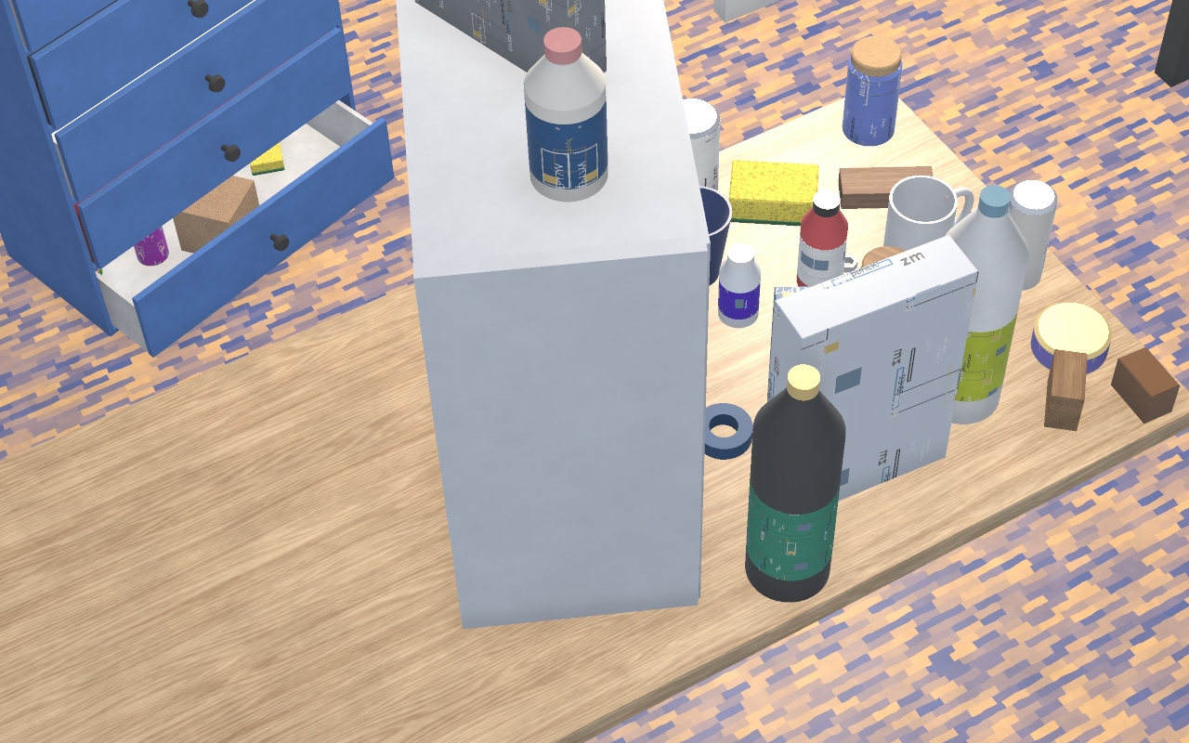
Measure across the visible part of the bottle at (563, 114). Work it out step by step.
Actual size ≈ 6.5 cm
Opposite edges: (525, 115), (605, 113)
Size in pixels = √((605 - 525)² + (115 - 113)²) = 80 px
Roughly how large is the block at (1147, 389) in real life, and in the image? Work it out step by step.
Actual size ≈ 7.9 cm
Opposite edges: (1121, 357), (1168, 413)
Size in pixels = √((1168 - 1121)² + (413 - 357)²) = 73 px
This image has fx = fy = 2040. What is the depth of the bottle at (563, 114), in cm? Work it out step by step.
Distance = focal length · actual size / size in pixels = 2040 · 6.5 / 80 = 165.8 cm
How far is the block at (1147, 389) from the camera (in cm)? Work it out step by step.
Distance = focal length · actual size / size in pixels = 2040 · 7.9 / 73 = 220.8 cm
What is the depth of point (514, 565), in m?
1.994
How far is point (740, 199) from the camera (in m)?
2.393
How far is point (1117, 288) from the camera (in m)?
3.306
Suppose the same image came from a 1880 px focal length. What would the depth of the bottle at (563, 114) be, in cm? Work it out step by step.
Distance = focal length · actual size / size in pixels = 1880 · 6.5 / 80 = 152.8 cm
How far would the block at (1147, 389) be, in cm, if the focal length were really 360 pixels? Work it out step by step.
Distance = focal length · actual size / size in pixels = 360 · 7.9 / 73 = 39.0 cm
